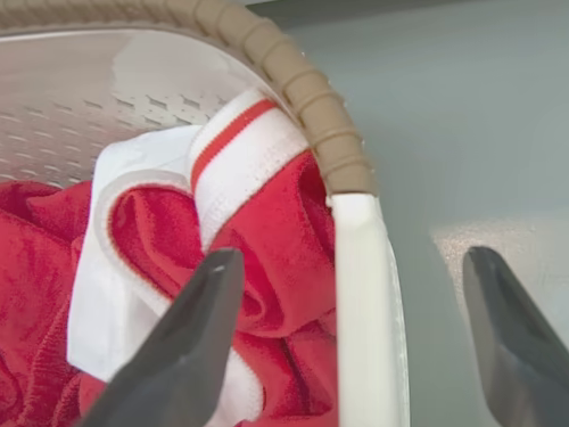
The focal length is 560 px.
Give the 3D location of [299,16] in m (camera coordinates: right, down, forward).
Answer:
(0.010, -0.106, 0.313)

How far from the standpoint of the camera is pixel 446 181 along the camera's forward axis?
0.261 m

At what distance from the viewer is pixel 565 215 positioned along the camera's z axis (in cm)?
23.5

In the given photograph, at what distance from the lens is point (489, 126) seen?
25.8cm

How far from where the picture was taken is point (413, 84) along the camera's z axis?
10.97 inches

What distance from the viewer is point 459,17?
27.3 cm

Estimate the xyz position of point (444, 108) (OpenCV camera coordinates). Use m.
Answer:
(0.078, -0.051, 0.270)

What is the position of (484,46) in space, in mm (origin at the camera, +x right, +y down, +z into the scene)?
(96, -81, 266)

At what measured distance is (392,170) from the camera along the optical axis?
27.2cm

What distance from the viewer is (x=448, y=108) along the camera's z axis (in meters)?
0.269

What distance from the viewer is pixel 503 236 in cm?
24.5

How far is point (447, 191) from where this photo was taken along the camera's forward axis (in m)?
0.259
